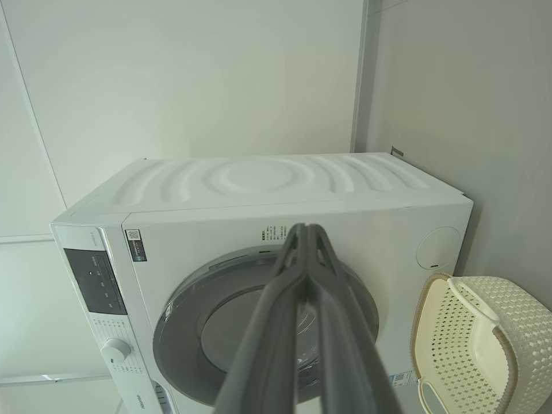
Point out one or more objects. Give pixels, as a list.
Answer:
- machine (332,189)

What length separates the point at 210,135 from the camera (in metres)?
1.058

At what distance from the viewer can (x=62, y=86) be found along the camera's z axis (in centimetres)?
97.8

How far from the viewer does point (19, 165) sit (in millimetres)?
1059

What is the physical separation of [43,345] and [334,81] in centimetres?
176.2

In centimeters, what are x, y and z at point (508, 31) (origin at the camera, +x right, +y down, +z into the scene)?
(41.8, -31.7, 48.8)

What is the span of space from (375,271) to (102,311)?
0.537 meters

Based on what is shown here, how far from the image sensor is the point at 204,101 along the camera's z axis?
1.017 metres

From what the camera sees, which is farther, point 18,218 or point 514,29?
point 18,218

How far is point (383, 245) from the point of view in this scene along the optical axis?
0.566m

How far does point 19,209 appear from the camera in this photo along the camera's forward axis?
1111mm

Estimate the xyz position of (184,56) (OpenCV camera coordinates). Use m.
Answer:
(-0.294, -0.484, 0.964)

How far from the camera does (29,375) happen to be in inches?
54.81

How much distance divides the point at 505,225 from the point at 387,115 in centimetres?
55.0

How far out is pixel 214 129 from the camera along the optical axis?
3.454 ft

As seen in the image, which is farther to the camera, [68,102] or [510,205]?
[68,102]

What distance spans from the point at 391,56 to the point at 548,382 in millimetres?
911
